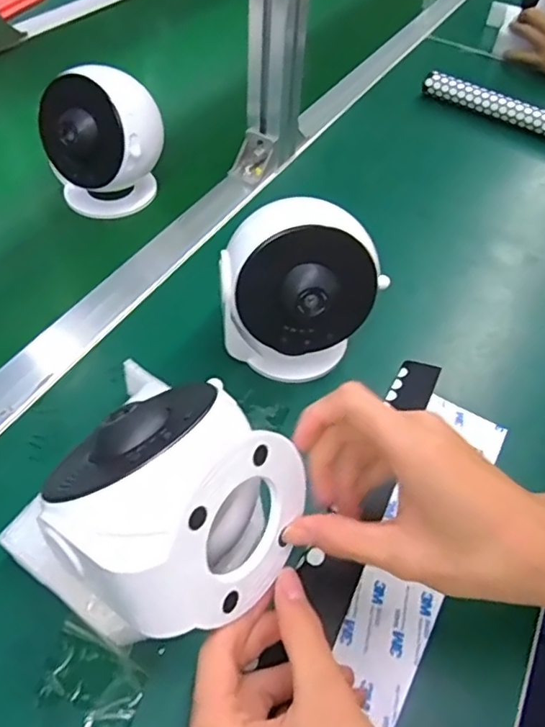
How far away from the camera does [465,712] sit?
1.286ft

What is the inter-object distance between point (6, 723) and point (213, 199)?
44.6 cm

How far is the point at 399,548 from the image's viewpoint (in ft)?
0.917

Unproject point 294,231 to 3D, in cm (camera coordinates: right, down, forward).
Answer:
(1.5, -8.7, 36.3)

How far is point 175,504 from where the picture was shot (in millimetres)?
260

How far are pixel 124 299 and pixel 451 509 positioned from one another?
38.1 cm

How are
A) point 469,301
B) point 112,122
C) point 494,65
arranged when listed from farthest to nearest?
1. point 494,65
2. point 469,301
3. point 112,122

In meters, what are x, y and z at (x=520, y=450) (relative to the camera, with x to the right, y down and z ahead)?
(0.175, 0.059, 0.404)

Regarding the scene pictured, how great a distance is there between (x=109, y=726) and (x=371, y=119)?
60.1cm

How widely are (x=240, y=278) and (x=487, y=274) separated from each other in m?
0.280

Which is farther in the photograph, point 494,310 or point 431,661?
point 494,310

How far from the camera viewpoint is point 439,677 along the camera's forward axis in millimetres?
405

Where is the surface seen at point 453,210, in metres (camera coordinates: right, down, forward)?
(0.192, -0.164, 0.579)

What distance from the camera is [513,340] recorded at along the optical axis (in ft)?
1.587

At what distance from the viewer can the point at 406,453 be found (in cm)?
27.1

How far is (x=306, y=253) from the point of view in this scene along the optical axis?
0.371 m

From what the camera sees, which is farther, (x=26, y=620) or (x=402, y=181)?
(x=402, y=181)

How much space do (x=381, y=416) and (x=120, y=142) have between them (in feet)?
1.132

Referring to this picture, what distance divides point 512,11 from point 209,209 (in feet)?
2.019

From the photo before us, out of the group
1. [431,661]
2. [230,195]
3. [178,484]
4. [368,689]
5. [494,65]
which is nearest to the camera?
[178,484]

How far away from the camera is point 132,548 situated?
25.3 centimetres

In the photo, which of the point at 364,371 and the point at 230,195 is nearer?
the point at 364,371

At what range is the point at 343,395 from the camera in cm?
28.6
